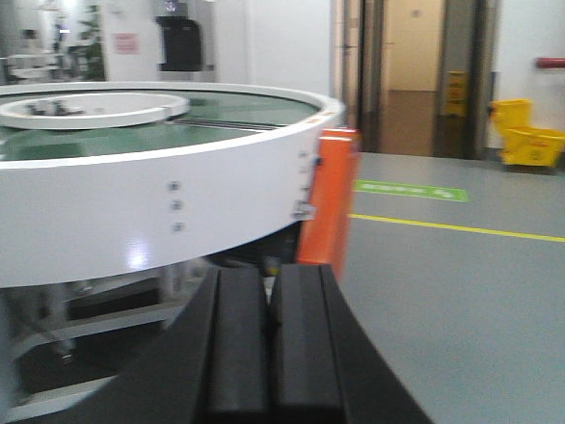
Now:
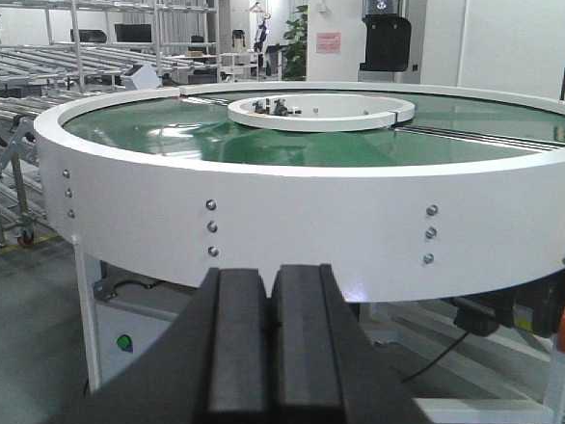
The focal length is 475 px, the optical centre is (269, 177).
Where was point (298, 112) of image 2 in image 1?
[79, 112]
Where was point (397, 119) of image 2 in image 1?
[171, 114]
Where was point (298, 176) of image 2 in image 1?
[46, 168]
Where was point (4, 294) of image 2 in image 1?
out of view
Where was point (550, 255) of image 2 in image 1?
[280, 213]
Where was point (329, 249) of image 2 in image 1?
[86, 230]
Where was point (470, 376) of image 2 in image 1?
hidden
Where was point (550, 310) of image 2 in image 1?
[289, 256]
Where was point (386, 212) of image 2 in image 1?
[134, 191]
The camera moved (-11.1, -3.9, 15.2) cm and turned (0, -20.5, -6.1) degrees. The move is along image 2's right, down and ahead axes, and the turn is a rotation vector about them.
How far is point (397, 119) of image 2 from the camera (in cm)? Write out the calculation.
Match in image 1: (171, 114)
Lens distortion: small
With the camera's turn undone = (171, 114) rotated by (0, 20.5, 6.1) degrees = (350, 114)
Shift in x = 350 - 397 = -47 px
Pixels from centre = 350 - 269 = 81 px
Depth = (focal length × move right - pixels from centre × move ahead) / shift = (475 × (-11.1) - 81 × 15.2) / (-47) = (-5272.5 - 1231.2) / (-47) = -6503.7 / (-47) = 138.4 cm
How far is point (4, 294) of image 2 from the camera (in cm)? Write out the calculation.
Match in image 1: out of view, so can't triangulate
Depth ≈ 198.7 cm
